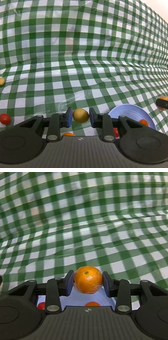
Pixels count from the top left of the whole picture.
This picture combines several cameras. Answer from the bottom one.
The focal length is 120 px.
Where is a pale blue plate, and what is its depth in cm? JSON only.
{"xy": [80, 298], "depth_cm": 24.1}
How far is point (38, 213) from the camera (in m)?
0.441
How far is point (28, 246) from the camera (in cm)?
40.6
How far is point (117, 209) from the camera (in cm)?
47.7
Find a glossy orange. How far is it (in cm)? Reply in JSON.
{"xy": [87, 280], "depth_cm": 12.2}
